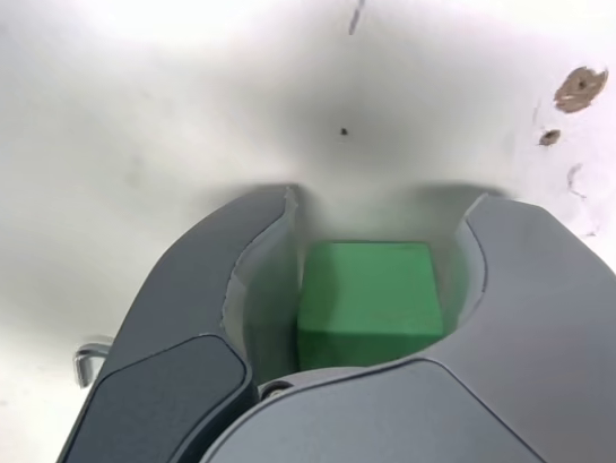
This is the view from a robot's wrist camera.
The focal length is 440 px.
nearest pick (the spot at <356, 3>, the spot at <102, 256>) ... the spot at <356, 3>
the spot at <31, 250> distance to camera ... 17.4 centimeters
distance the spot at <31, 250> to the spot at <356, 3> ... 15.4 centimeters
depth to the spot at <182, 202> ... 15.4 centimeters
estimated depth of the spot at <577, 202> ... 14.1 centimeters
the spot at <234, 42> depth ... 12.3 centimeters
